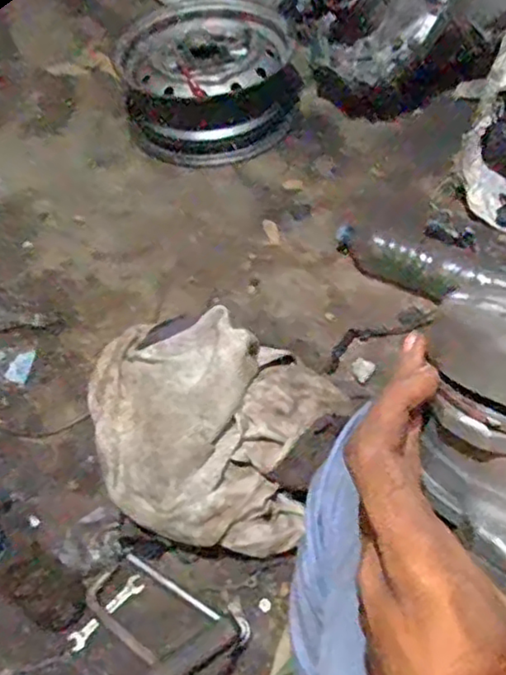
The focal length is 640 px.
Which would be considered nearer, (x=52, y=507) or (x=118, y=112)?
(x=52, y=507)

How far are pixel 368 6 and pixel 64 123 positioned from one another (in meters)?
0.668

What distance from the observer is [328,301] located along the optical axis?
1030 mm

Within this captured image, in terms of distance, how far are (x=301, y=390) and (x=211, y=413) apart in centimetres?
11.8

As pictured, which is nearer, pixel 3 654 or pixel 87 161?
pixel 3 654

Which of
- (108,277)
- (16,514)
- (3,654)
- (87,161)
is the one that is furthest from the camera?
(87,161)

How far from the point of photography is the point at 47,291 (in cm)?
106.9

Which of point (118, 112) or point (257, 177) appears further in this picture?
point (118, 112)

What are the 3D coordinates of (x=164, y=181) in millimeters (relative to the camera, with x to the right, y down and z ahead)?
(-171, -303, 1236)

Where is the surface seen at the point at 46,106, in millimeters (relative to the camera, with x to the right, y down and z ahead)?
(-450, -505, 1394)

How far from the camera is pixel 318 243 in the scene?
1121 mm

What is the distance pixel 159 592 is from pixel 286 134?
2.724ft

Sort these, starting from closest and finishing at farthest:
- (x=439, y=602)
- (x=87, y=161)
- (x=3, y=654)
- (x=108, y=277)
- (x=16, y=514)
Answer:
1. (x=439, y=602)
2. (x=3, y=654)
3. (x=16, y=514)
4. (x=108, y=277)
5. (x=87, y=161)

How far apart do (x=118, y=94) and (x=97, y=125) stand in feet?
0.309

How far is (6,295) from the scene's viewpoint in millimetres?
1056

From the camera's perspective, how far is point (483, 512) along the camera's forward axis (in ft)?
0.775

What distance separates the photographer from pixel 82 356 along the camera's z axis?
100.0cm

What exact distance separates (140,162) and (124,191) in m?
0.082

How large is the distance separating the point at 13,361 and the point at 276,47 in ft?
2.556

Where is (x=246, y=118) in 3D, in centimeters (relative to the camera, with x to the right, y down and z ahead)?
(-1.2, -39.9, 115.9)

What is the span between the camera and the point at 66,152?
4.299 ft

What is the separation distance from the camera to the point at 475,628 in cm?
19.9

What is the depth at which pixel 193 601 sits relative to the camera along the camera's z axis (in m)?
0.760
